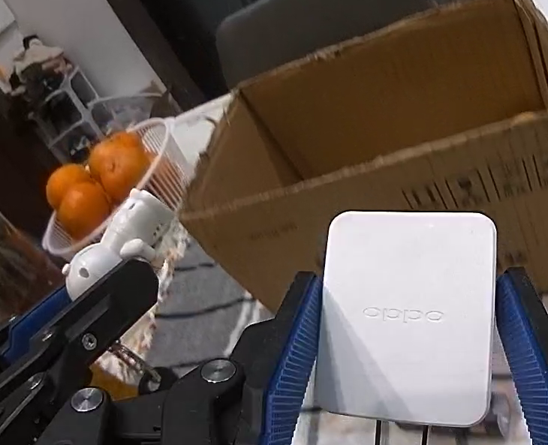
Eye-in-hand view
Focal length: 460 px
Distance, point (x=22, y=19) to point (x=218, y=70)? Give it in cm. 98.1 centimetres
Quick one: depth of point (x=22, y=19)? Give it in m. 1.725 metres
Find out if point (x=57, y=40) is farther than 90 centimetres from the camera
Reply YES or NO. YES
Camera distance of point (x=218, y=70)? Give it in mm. 1875 millimetres
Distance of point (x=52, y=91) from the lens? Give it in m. 1.684 metres
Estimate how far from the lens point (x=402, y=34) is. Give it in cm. 29.3 centimetres
